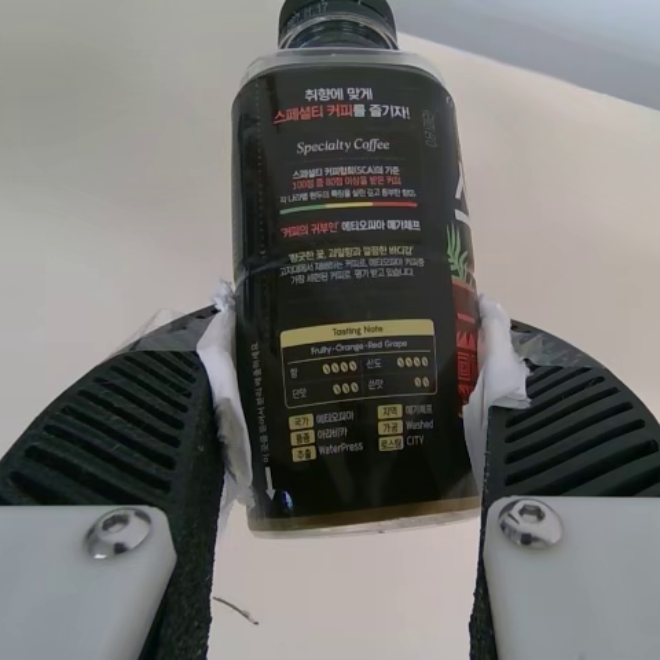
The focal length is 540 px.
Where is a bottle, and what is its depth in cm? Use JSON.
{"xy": [359, 316], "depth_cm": 10.4}
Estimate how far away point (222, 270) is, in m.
0.272
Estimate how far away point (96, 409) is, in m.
0.086
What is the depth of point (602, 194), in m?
0.292
